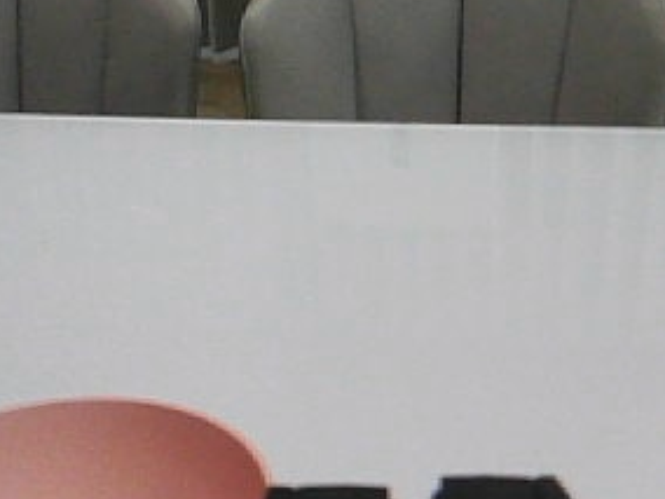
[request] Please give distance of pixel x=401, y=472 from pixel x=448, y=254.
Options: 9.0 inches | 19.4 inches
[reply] 9.0 inches
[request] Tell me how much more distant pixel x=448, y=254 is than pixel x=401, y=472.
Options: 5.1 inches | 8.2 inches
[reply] 8.2 inches
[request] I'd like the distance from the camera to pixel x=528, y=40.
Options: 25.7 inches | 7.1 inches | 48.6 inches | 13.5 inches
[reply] 48.6 inches
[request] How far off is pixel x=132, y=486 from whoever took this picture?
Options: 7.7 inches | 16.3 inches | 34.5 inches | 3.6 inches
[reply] 16.3 inches
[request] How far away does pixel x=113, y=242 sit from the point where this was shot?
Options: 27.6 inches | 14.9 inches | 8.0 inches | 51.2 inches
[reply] 27.6 inches
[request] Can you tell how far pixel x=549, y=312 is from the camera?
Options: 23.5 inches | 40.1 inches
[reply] 23.5 inches
